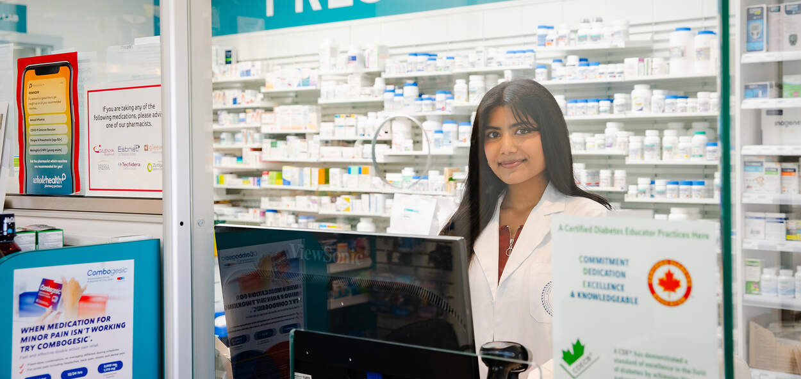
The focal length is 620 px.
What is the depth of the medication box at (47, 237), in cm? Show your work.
Endpoints: (26, 229), (63, 229)
Real size ~ 9.0 cm
Size in the image = 63 - 26 = 37 px
Distance = focal length * real size / size in the image = 620 * 9.0 / 37 = 150.8 cm
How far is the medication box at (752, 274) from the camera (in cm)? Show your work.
Endpoints: (753, 258), (753, 294)
Real size ~ 6.2 cm
Size in the image = 294 - 258 = 36 px
Distance = focal length * real size / size in the image = 620 * 6.2 / 36 = 106.8 cm
